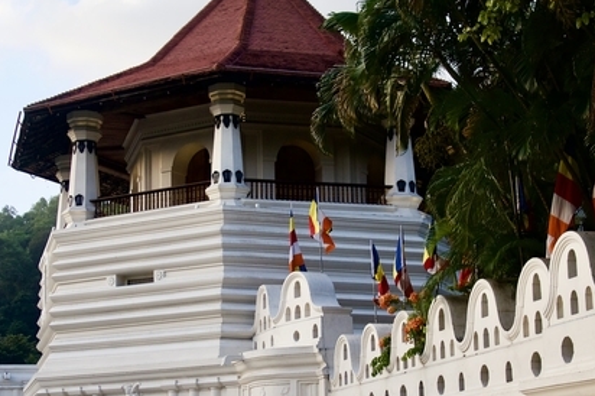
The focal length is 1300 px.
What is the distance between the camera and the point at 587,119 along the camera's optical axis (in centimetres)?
1311

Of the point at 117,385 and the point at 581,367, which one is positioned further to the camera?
the point at 117,385

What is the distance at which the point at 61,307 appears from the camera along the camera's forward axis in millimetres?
23201

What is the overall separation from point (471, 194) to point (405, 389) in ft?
7.72

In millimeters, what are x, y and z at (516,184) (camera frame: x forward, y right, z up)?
(14334, 2408, 150)

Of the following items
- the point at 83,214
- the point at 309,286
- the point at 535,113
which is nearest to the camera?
the point at 535,113

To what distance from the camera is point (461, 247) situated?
14.4 meters

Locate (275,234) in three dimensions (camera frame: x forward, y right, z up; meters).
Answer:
(22.60, -0.39, -0.64)

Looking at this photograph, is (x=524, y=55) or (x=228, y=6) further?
(x=228, y=6)

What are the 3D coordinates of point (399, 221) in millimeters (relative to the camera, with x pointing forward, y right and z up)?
(23198, 1816, -426)

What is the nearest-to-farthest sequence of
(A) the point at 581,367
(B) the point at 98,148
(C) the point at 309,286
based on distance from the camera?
(A) the point at 581,367 → (C) the point at 309,286 → (B) the point at 98,148

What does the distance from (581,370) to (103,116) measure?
17275 mm

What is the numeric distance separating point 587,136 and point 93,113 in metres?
13.6

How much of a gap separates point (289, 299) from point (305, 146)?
5744 millimetres

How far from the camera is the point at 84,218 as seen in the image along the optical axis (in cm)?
2411

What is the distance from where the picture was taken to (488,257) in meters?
13.9

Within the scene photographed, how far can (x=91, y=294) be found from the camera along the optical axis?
23.0 m

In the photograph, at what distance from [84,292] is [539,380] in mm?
14620

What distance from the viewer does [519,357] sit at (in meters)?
11.2

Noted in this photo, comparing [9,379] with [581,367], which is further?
[9,379]

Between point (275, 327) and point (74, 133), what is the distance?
636 cm

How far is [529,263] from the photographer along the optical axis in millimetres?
10574

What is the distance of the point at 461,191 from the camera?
14.1 metres
